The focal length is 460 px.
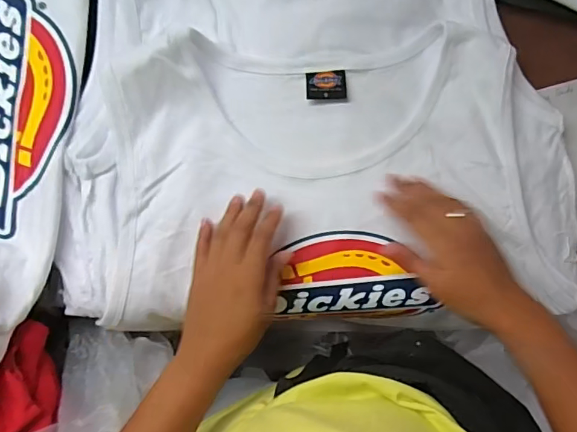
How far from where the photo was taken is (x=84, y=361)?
19.30 inches

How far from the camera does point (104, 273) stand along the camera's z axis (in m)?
0.464

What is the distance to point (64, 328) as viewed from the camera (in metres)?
0.509

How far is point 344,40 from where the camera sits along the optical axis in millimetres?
463

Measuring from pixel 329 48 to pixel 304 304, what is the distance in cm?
25.5

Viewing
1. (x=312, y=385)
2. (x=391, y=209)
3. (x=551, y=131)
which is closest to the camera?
(x=312, y=385)

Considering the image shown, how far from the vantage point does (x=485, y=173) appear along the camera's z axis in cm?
44.5

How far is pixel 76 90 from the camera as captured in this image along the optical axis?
486 millimetres

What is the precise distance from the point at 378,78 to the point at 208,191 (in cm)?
20.3

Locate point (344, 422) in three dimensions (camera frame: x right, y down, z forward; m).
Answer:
(0.039, 0.140, 0.305)

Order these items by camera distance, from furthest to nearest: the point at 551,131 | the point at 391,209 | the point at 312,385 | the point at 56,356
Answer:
1. the point at 56,356
2. the point at 551,131
3. the point at 391,209
4. the point at 312,385

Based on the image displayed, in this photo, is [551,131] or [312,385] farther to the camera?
[551,131]

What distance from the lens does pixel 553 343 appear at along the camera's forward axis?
33.3 centimetres

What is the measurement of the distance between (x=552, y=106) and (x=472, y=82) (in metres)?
0.098

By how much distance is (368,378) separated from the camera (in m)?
0.352

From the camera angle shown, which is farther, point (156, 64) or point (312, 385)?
point (156, 64)

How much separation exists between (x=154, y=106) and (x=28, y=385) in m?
0.276

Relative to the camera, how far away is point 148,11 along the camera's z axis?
0.491 metres

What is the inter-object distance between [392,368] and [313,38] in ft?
1.054

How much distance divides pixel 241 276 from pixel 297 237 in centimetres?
8.1

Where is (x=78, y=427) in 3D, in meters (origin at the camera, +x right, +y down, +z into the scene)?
(-0.178, 0.185, 0.431)

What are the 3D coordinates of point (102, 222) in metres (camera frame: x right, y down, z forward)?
(-0.168, 0.007, 0.467)
